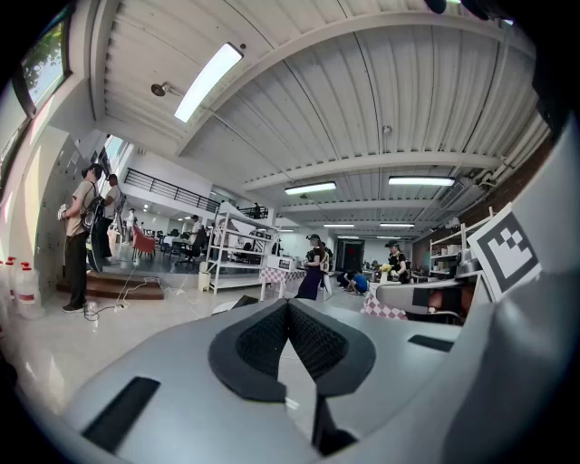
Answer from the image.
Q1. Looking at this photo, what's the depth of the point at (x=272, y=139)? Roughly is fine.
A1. Around 77 inches.

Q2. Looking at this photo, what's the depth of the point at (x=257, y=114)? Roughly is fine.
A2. Around 59 inches.

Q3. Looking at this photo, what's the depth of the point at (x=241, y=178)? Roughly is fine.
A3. Around 133 inches.

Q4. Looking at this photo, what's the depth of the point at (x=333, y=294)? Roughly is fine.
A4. Around 150 inches.

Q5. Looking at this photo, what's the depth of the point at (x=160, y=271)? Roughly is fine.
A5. Around 86 inches.

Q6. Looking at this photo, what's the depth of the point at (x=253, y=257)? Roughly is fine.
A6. Around 178 inches.

